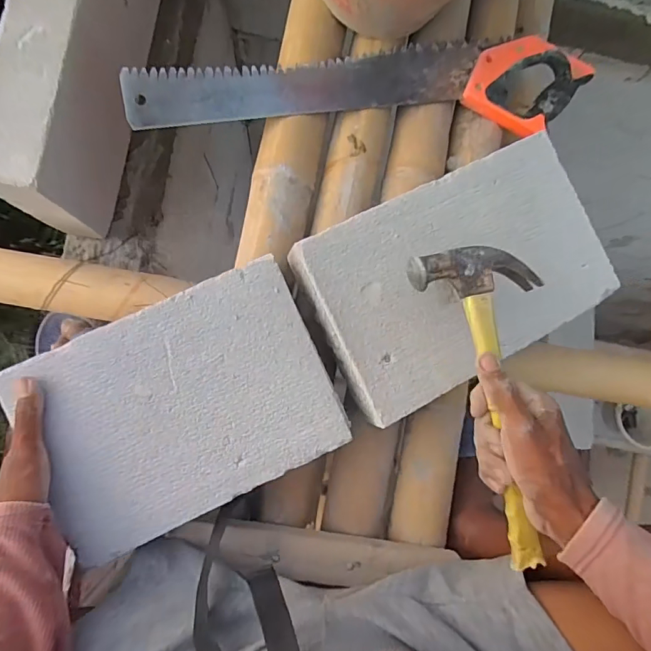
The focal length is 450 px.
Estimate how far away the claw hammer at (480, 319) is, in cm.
39.2
